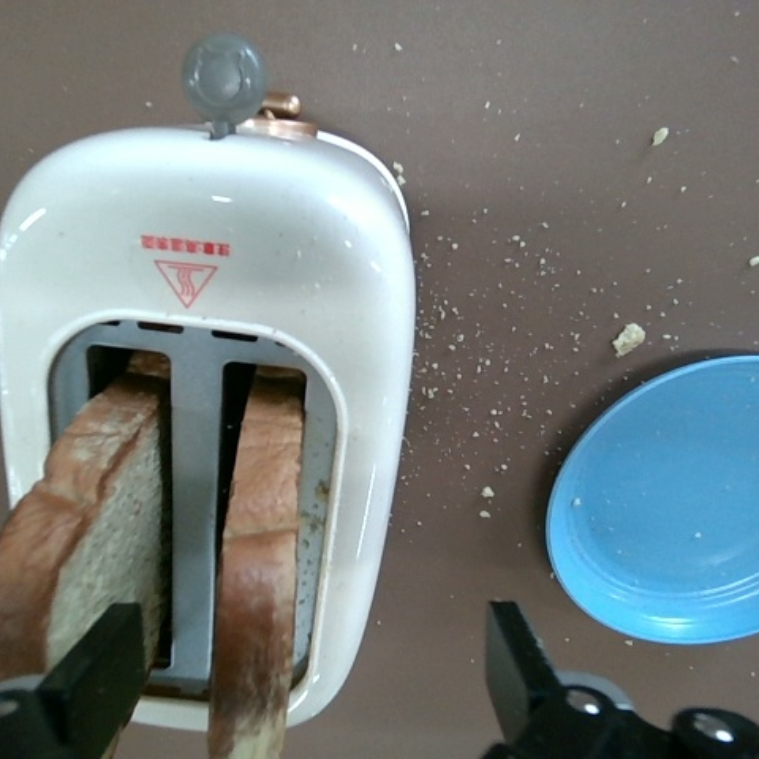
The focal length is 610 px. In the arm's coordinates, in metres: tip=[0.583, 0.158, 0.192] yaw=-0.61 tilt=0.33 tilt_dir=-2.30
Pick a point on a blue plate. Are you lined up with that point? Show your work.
Blue plate: at (702, 517)
Going straight down, the gripper lands at: (327, 526)
Offset right in the picture ≈ 0.219 m
Offset up in the picture ≈ -0.113 m
Picture right, in the arm's axes = (cos(yaw), sin(yaw)) = (cos(-0.61), sin(-0.61)) = (0.820, -0.573)
Picture up, in the arm's axes = (-sin(yaw), cos(yaw)) = (0.573, 0.820)
Move = offset right · picture right + offset up · picture up = 0.219 · (0.820, -0.573) + (-0.113) · (0.573, 0.820) = (0.115, -0.218) m
New position = tip + move = (0.583, 0.158) + (0.115, -0.218) = (0.698, -0.060) m
Length of the move = √(0.115² + (-0.218)²) = 0.246 m
Lined up (within 0.02 m)? 0.246 ≥ 0.02, so no
